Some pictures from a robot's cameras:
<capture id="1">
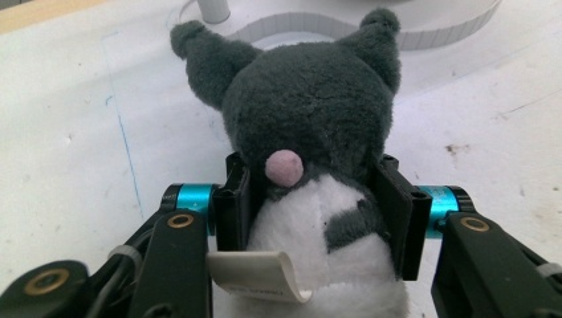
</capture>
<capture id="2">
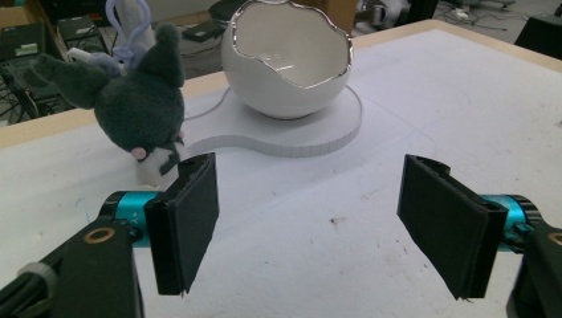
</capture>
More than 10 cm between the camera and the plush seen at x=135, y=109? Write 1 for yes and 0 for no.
1

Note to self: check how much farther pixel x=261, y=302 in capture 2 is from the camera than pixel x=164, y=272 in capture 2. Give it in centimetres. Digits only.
11.8

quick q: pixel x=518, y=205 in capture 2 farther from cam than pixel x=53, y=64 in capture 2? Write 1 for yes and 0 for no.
0

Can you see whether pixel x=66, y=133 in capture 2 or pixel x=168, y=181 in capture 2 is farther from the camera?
pixel x=66, y=133 in capture 2

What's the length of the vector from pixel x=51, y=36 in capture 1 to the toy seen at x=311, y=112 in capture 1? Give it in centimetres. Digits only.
26.5

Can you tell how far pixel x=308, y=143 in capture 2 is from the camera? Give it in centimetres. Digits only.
28.9

